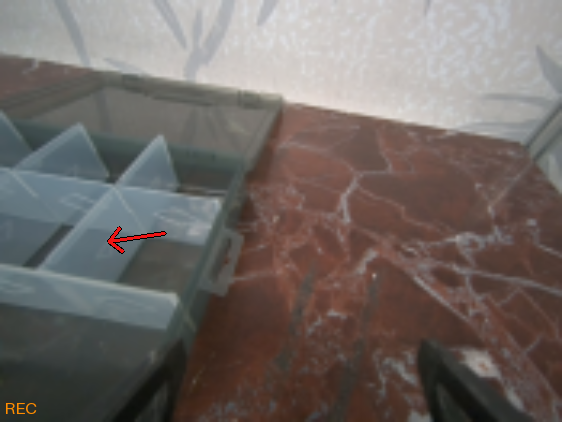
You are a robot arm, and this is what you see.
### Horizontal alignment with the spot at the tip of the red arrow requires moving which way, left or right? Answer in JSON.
{"result": "left"}

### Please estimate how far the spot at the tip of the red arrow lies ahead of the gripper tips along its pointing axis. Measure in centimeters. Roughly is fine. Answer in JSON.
{"result_cm": 8}

